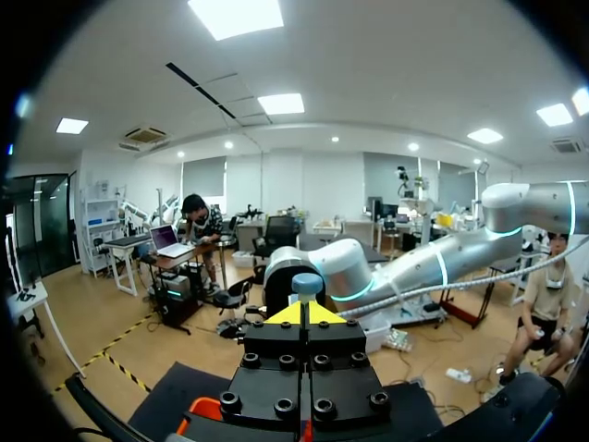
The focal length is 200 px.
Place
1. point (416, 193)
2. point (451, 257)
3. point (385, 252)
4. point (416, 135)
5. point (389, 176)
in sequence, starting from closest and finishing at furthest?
point (451, 257), point (416, 193), point (416, 135), point (385, 252), point (389, 176)

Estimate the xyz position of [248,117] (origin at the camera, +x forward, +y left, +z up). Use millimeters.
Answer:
(2952, 798, 1759)

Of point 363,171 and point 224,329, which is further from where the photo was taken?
point 363,171

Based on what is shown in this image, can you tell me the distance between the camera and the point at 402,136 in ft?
10.248

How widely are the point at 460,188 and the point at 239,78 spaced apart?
6093mm

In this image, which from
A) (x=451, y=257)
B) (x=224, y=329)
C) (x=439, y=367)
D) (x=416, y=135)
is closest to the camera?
(x=451, y=257)

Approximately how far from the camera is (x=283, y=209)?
458.2 centimetres

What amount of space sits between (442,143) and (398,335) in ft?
12.332

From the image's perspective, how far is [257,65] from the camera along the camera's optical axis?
153.1 cm

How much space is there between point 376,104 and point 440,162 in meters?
3.682

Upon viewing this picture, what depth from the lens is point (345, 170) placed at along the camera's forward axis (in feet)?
15.774

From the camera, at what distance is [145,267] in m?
2.963

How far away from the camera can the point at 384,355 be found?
1.189 m

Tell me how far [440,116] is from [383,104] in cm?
98.0

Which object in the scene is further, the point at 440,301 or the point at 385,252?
the point at 385,252

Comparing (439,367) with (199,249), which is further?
(199,249)

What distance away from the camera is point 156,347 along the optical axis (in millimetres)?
1146

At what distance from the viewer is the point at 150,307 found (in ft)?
5.753

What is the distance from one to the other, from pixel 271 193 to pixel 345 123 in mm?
2559

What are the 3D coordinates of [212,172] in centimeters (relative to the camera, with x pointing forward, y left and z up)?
(514.9, 235.2, 139.9)

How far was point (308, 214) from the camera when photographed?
4.933 meters

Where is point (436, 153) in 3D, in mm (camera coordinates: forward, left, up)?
(3703, -3478, 1741)

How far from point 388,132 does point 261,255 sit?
308.4 centimetres
